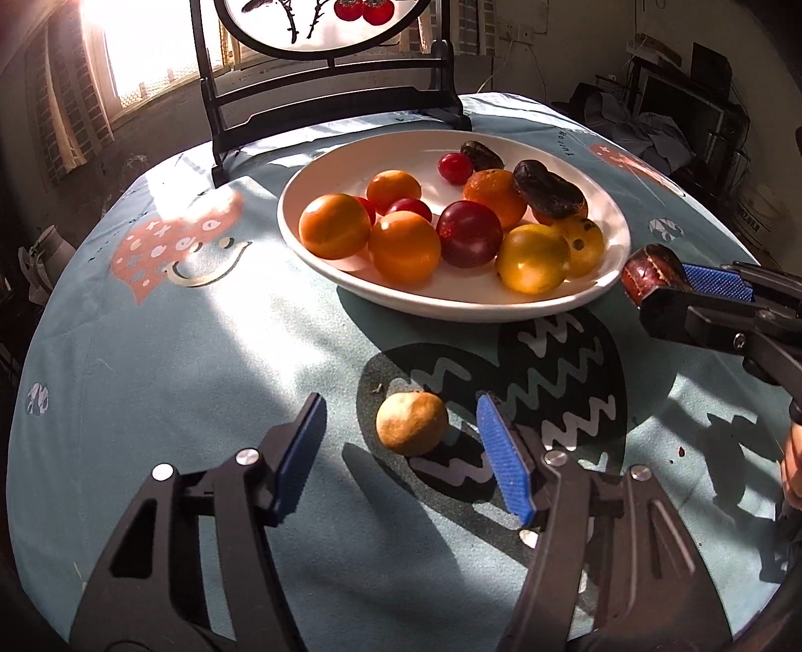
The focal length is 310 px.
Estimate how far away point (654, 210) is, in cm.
23.1
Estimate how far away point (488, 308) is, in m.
0.122
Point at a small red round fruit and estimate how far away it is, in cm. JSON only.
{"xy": [455, 168], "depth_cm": 24.1}
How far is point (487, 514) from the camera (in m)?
0.103
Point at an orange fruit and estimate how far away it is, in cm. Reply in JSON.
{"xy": [335, 225], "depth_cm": 14.6}
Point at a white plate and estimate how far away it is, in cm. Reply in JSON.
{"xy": [469, 288], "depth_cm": 16.8}
